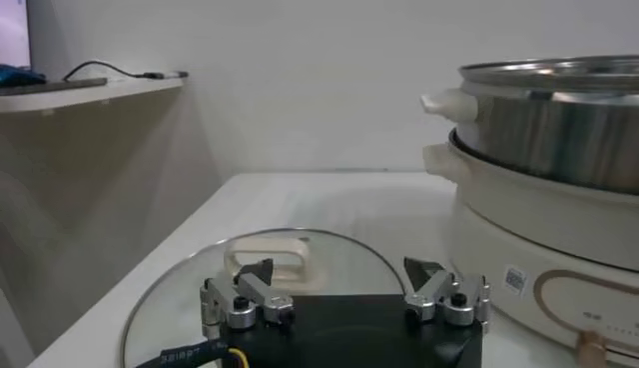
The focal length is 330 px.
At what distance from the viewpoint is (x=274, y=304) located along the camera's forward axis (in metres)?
0.157

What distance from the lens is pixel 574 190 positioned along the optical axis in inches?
8.83

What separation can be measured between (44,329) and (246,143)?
3.079 feet

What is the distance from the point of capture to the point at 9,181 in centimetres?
83.2

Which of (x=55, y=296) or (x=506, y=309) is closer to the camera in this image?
(x=506, y=309)

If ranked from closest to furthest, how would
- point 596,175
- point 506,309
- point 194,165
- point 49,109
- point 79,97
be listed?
point 596,175 → point 506,309 → point 49,109 → point 79,97 → point 194,165

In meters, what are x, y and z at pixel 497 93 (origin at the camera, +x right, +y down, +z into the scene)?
(0.142, -0.076, 0.265)

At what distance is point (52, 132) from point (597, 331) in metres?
1.021

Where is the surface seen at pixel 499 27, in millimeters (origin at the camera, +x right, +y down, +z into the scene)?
(315, -283, 577)

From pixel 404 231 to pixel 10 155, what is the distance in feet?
3.142

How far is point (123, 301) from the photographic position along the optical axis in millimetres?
363

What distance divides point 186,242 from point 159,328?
0.172 meters

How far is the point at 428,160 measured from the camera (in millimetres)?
356

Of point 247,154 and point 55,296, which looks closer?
point 247,154

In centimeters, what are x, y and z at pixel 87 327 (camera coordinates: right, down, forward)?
(-24.0, 14.2, 33.0)

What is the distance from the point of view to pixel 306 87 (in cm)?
66.5

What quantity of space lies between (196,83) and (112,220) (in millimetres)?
436

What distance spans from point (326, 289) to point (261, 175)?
15.94 inches

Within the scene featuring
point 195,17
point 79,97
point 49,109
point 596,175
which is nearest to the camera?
point 596,175

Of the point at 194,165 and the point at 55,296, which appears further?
the point at 55,296

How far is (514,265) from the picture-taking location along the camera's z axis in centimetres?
28.3

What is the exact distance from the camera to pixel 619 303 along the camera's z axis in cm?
23.3

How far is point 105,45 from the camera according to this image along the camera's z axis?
686 millimetres
